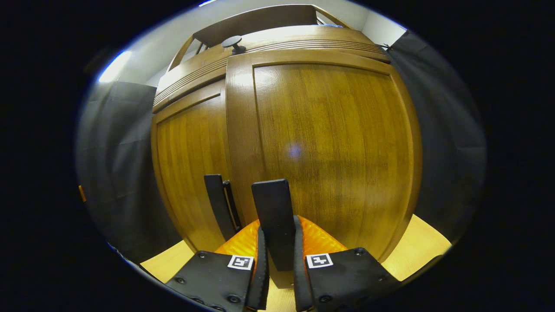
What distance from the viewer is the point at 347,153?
0.458ft

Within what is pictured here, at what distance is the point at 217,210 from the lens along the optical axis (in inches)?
7.47

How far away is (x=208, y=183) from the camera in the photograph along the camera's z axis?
0.18m

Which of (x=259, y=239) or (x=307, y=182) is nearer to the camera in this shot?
(x=259, y=239)

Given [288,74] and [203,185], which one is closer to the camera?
[288,74]

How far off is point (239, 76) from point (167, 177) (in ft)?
0.92

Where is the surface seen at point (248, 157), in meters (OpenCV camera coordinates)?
(-0.031, -0.002, 0.139)

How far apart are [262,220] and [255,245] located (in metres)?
0.03

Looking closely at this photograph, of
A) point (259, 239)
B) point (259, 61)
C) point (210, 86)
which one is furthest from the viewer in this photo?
point (210, 86)

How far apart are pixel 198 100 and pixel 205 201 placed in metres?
0.22

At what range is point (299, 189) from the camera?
0.484 ft

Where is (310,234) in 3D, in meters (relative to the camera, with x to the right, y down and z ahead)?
(0.025, 0.068, 0.095)

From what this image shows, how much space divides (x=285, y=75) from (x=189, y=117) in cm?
19.3

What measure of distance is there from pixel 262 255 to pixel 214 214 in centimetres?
15.8

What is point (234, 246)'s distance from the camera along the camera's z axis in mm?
78

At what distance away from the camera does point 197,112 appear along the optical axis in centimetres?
20.6

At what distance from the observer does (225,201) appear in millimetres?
187

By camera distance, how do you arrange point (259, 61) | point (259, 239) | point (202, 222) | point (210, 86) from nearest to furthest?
point (259, 239)
point (259, 61)
point (210, 86)
point (202, 222)

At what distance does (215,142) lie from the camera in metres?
0.21

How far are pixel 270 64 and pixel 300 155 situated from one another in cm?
13.1

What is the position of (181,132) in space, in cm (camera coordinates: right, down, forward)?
(-18.9, -5.9, 21.8)

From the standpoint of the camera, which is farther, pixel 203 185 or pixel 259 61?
pixel 203 185

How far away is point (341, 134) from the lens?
0.14 meters
